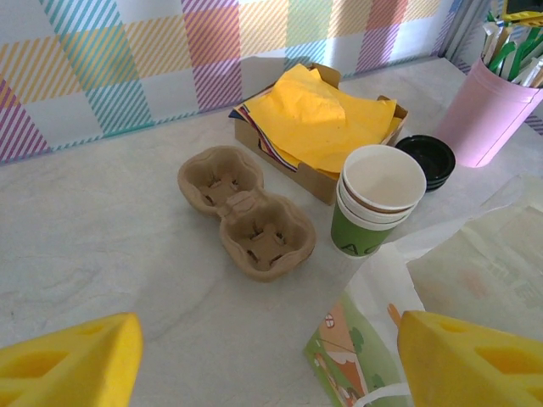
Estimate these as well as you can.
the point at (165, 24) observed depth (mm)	492
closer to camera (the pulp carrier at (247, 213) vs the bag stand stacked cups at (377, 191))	bag stand stacked cups
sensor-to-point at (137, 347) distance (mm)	92
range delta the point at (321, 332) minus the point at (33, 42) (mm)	-136
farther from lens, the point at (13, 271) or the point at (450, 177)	point at (450, 177)
